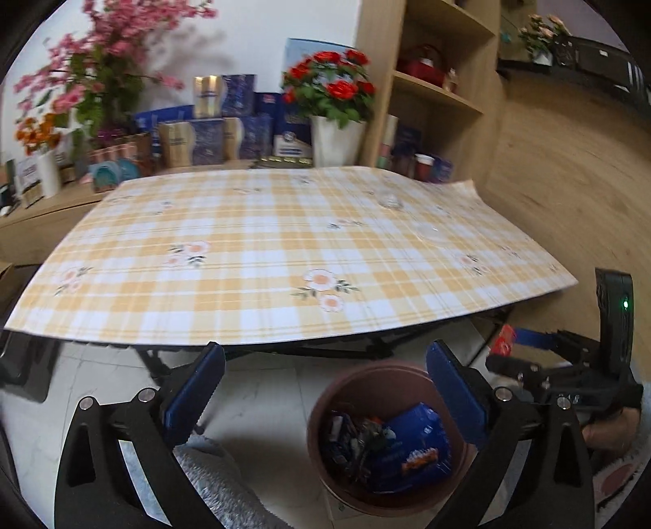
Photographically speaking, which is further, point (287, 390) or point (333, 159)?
point (333, 159)

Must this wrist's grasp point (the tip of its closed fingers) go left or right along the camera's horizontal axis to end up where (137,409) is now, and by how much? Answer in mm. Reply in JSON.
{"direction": "left", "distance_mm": 57}

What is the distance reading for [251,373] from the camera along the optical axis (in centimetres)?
67.9

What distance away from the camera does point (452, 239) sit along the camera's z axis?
444 mm

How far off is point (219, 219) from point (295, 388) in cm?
51.9

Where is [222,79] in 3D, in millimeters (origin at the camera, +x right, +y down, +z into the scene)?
(-336, -634, 598)

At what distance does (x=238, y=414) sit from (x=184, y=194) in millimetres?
562

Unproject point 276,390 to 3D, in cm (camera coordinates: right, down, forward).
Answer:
(-13.6, 34.2, 65.1)

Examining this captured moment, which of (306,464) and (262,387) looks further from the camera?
(262,387)

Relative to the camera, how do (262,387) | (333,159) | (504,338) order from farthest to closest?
(333,159) → (262,387) → (504,338)

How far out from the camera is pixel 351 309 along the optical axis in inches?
10.16

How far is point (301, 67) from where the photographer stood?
54.9cm

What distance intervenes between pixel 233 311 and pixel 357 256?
0.184 meters

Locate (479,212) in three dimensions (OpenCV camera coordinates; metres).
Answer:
(0.492, -0.184, 0.664)

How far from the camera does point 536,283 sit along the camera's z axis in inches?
14.46

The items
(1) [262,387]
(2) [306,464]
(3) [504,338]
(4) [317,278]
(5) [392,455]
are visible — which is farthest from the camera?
(1) [262,387]

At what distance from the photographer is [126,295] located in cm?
21.7

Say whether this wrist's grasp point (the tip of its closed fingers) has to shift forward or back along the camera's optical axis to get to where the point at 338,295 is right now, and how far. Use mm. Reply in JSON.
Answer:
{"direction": "forward", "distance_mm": 143}

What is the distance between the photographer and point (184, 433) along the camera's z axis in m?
0.062

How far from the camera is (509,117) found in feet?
2.085

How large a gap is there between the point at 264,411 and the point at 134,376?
43.5 centimetres

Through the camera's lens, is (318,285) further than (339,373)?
No

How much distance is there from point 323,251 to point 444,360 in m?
0.264

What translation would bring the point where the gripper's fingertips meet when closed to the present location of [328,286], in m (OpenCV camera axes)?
(0.005, -0.017, 0.153)

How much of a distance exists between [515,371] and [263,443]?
0.602 metres

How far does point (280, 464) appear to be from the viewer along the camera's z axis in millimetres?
476

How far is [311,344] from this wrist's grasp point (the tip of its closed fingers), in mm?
102
